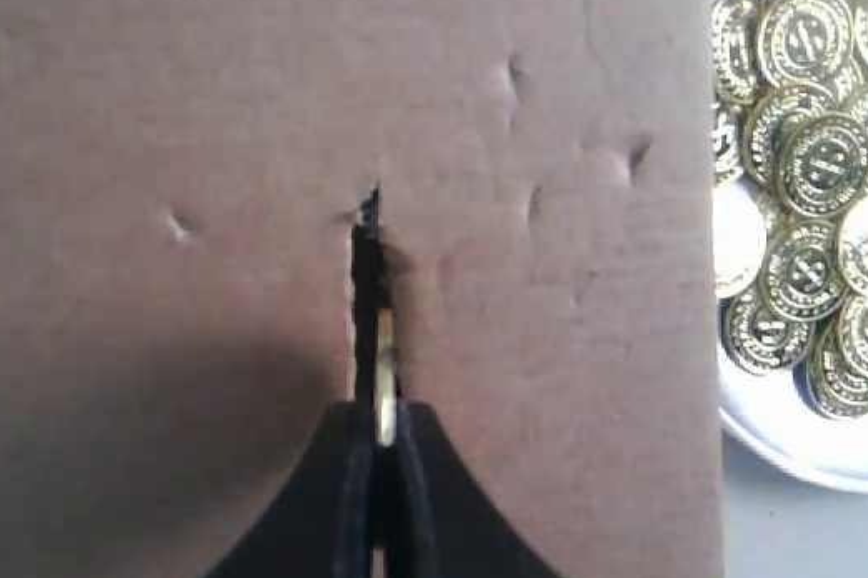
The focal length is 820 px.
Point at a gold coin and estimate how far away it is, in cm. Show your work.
Location: (825, 160)
Edge pixels: (823, 115), (823, 215)
Span in the image = 215 − 115 = 100 px
Real span ≈ 3.3 cm
Distance = focal length × real span / span in the image = 820 × 3.3 / 100 = 27.1 cm
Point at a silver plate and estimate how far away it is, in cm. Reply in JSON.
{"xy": [867, 455], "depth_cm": 28.6}
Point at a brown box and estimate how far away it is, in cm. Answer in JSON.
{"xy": [170, 74], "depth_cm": 12.9}
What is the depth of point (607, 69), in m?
0.145
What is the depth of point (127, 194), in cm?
13.0
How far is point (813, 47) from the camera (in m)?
0.267
